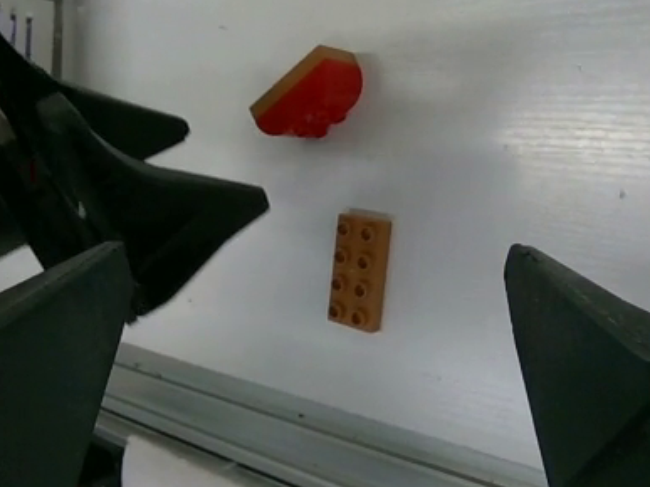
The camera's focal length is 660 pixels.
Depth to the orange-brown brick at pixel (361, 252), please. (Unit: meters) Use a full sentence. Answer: In this image, the depth of the orange-brown brick at pixel (361, 252) is roughly 0.370 m.
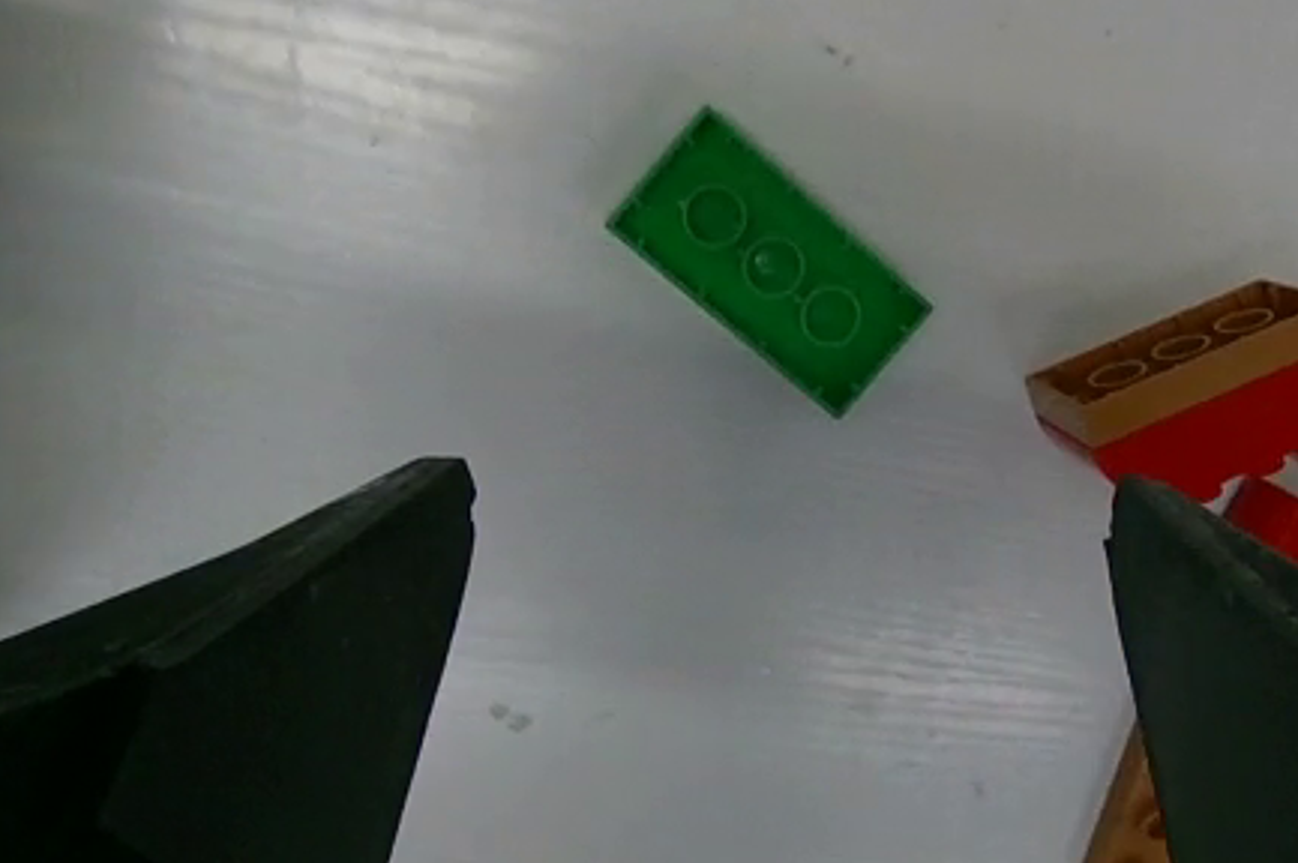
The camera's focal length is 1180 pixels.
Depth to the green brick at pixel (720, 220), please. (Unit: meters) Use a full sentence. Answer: In this image, the depth of the green brick at pixel (720, 220) is roughly 0.242 m.
